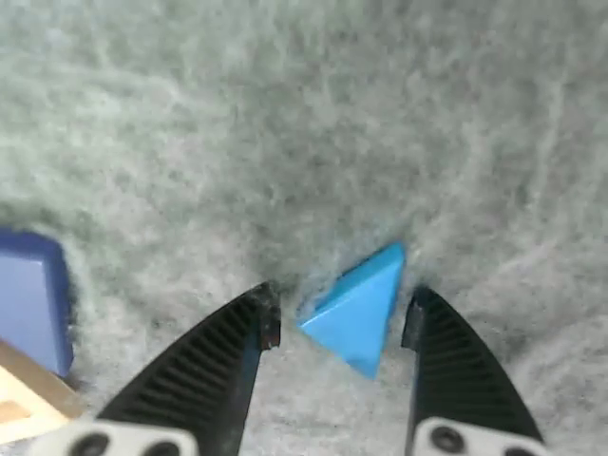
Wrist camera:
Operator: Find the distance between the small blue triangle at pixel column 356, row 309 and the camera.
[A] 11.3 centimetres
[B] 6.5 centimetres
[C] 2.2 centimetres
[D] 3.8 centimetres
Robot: A
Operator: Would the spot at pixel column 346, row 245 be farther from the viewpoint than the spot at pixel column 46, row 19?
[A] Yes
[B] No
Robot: A
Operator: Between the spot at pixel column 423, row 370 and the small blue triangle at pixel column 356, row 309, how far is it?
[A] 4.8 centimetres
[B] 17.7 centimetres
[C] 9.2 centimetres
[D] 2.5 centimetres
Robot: D
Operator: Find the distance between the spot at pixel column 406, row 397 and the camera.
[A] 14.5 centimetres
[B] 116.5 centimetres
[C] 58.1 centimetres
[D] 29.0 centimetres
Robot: A
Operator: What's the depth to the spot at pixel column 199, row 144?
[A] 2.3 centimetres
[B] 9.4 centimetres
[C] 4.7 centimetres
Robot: B
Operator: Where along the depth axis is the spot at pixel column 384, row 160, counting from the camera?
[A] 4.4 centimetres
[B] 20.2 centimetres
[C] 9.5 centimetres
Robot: C
